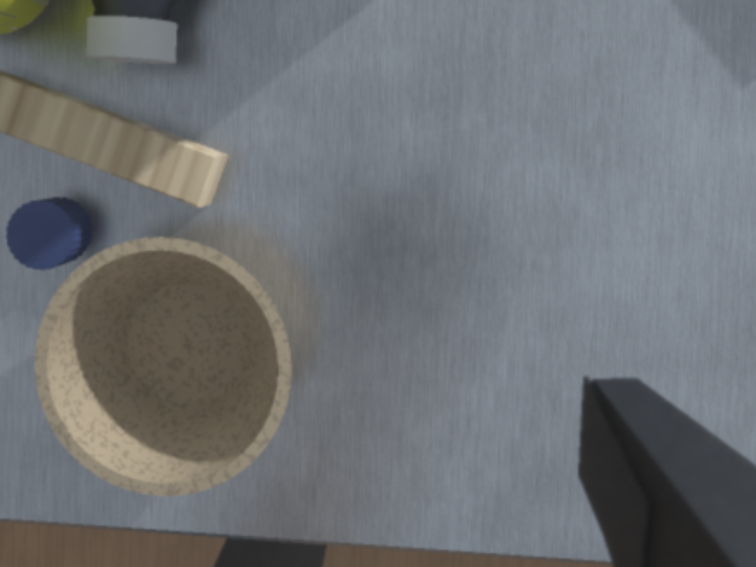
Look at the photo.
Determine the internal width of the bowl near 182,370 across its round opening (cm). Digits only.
8
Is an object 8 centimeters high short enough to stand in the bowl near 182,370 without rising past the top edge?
No
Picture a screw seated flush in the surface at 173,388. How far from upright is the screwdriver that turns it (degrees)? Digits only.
0
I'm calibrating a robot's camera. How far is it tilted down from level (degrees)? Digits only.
82
